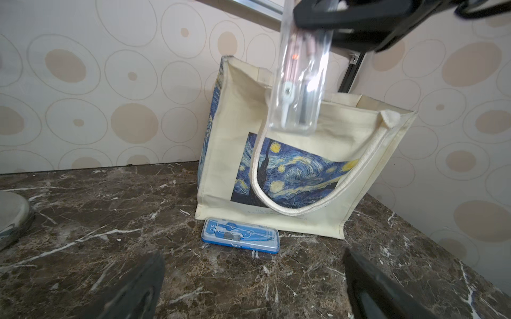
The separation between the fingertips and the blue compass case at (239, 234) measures 281 mm.
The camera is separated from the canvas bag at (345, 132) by 288 mm.
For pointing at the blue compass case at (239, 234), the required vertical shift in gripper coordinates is down.
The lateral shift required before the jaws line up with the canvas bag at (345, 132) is 148 mm to the right.
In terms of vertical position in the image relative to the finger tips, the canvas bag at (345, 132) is further up.
